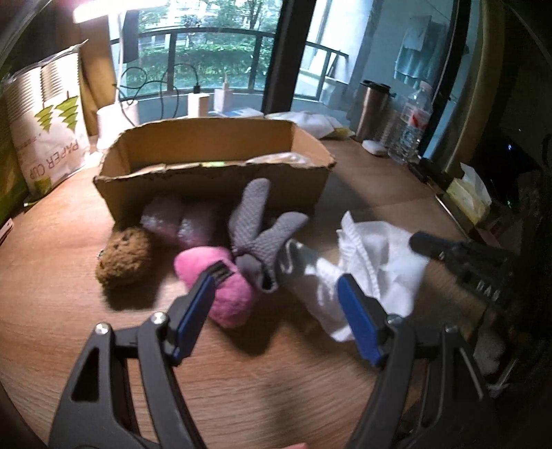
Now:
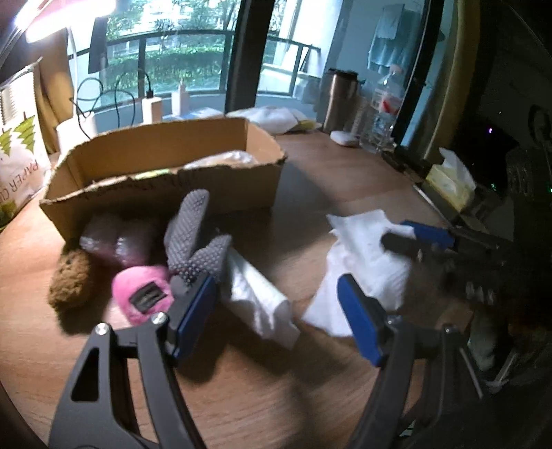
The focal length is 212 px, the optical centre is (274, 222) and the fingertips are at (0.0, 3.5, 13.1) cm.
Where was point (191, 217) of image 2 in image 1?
[255, 204]
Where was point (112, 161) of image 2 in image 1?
[164, 149]
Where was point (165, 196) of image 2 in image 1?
[229, 185]
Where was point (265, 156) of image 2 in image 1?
[316, 160]
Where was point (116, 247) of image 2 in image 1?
[180, 228]
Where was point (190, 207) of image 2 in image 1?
[254, 195]
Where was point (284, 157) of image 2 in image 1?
[334, 162]
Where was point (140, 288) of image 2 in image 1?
[210, 265]
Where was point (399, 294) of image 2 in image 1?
[412, 293]
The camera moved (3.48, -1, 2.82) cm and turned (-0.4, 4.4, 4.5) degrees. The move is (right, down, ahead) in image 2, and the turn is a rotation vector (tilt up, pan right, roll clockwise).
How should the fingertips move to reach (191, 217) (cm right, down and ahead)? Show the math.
Match in image 1: (255, 204)
Lens distortion: too large to triangulate
Depth by eye ≈ 14.7 cm
Right of the camera ≈ -6.0 cm
Down from the camera ≈ -0.3 cm
From the fingertips = (right, down, depth) - fingertips = (-6.0, -0.3, 14.7) - (0.0, 3.5, 13.1) = (-6.0, -3.8, 1.6) cm
Would closing now pinch that exact spot? no
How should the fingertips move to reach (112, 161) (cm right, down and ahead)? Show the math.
Match in image 1: (164, 149)
Lens distortion: too large to triangulate
Depth by eye ≈ 21.9 cm
Right of the camera ≈ -22.2 cm
Down from the camera ≈ -8.3 cm
From the fingertips = (right, down, depth) - fingertips = (-22.2, -8.3, 21.9) - (0.0, 3.5, 13.1) = (-22.2, -11.8, 8.8) cm
Would closing now pinch that exact spot? no
